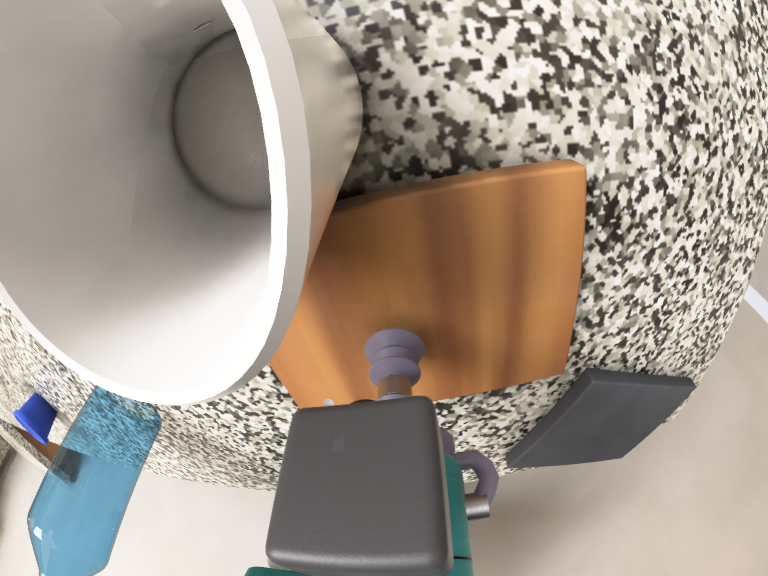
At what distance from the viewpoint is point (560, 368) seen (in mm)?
162

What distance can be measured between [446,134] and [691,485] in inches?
43.65

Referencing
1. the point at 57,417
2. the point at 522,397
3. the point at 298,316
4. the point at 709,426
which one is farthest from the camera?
the point at 709,426

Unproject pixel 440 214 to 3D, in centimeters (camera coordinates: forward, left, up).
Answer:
(11.5, -2.0, 2.7)

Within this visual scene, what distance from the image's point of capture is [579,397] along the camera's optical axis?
0.594ft

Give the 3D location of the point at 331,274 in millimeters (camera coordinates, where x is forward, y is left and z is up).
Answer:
(130, 21, 5)

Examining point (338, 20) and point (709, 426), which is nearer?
point (338, 20)

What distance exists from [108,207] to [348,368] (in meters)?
0.129

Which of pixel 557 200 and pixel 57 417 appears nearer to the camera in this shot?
pixel 557 200

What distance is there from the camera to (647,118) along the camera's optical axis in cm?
9.7

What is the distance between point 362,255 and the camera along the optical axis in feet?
0.409

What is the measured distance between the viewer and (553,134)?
0.107 m

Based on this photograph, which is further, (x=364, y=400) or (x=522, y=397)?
(x=522, y=397)

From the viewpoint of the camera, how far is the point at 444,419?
8.31 inches

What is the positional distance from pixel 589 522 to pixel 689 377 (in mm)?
676

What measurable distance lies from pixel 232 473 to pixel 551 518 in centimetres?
78.6

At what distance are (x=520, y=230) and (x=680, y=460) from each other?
1069mm

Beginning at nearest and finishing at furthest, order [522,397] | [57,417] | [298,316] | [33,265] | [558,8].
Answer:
[33,265] → [558,8] → [298,316] → [522,397] → [57,417]

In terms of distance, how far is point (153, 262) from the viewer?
8.0 cm

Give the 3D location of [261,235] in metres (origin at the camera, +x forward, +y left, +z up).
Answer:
(0.101, 0.040, 0.017)

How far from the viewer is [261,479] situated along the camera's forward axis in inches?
11.50

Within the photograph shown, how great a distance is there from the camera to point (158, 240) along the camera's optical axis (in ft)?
0.282
